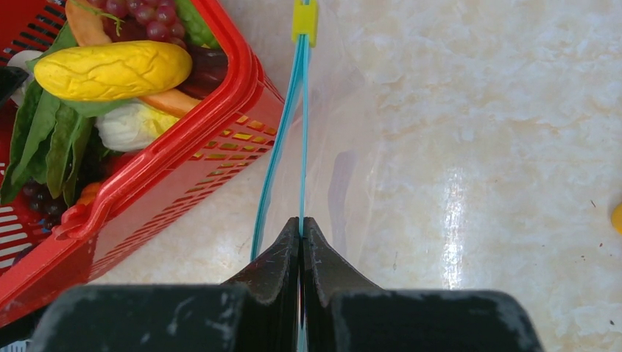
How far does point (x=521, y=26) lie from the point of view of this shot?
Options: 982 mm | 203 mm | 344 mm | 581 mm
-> 344 mm
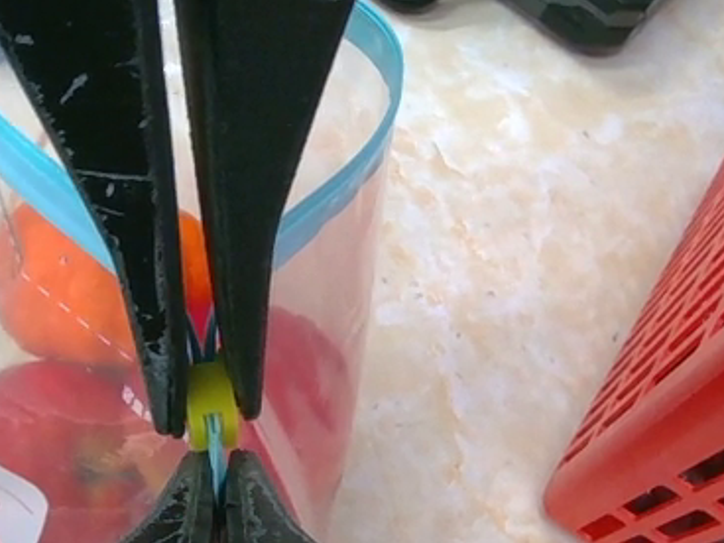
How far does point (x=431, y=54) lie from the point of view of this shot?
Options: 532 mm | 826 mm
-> 532 mm
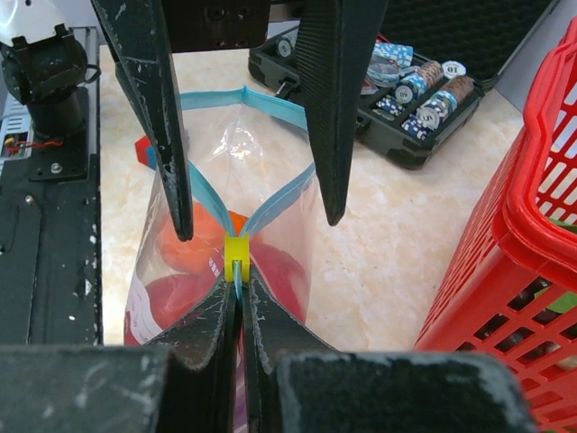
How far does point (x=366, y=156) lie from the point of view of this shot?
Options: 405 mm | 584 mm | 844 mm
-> 584 mm
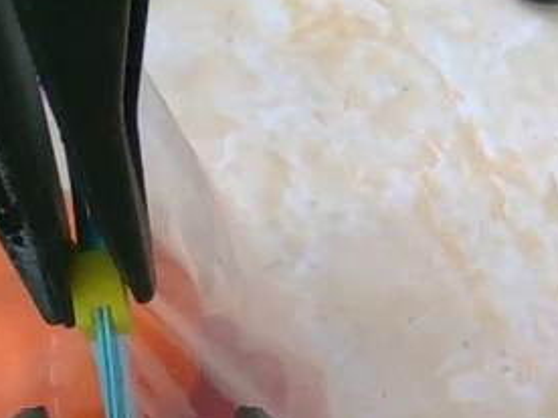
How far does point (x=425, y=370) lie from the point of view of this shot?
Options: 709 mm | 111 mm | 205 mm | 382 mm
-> 382 mm
